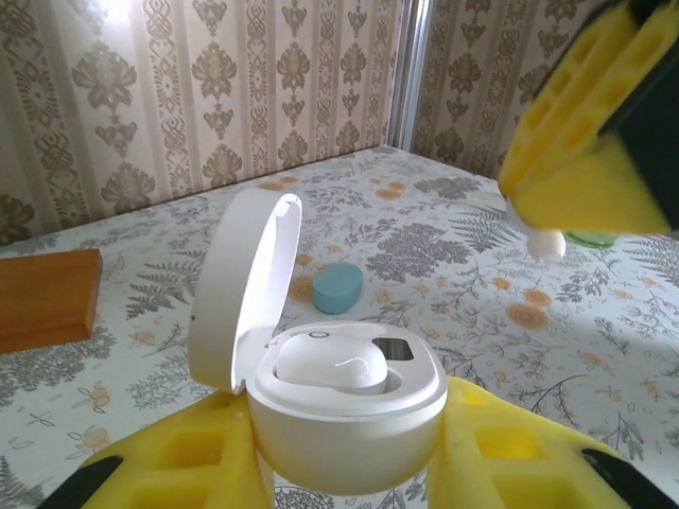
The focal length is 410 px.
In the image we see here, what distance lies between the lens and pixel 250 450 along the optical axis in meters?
0.07

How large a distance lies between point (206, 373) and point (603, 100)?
122 mm

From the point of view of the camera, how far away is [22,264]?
386 millimetres

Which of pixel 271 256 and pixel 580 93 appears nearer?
pixel 271 256

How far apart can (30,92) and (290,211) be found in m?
0.48

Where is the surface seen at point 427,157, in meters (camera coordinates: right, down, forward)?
(0.181, -0.211, 0.891)

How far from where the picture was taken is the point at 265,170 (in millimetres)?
691

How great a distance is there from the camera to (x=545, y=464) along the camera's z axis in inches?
2.26

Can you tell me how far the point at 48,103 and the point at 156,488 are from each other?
518 mm

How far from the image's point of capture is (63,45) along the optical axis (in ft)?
1.40

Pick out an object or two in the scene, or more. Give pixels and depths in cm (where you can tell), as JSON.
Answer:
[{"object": "open white charging case", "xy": [351, 434], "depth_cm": 6.4}, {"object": "open white pebble-shaped case", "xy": [246, 285], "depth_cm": 6.3}, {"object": "wallpaper", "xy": [158, 94], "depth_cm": 51.7}, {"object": "small dark rectangular window", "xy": [395, 349]}]

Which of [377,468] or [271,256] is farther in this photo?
[271,256]

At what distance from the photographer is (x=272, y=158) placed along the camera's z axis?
2.266 feet

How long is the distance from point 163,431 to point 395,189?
0.63m

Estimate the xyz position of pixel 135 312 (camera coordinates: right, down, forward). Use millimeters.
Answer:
(-186, 51, 368)

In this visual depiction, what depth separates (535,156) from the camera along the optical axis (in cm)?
13.8

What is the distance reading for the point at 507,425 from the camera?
0.224 ft
